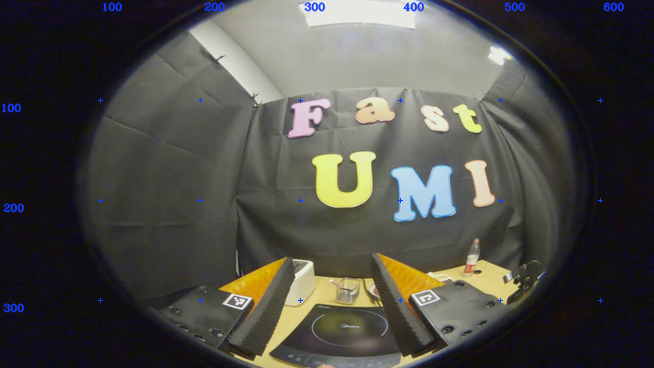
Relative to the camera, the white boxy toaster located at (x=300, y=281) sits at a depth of 49.0 centimetres.
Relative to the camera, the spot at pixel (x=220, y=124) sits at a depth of 83.7 centimetres.
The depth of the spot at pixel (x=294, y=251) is 87.1 centimetres.
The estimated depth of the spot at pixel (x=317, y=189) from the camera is 92.4 centimetres.
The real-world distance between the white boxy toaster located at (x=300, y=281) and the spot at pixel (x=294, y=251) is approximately 39.4 centimetres.
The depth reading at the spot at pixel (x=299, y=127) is 107.0 centimetres.
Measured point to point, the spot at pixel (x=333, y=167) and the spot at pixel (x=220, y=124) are 81.8 centimetres apart.
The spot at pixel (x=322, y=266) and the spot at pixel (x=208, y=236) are 66.8 centimetres apart.
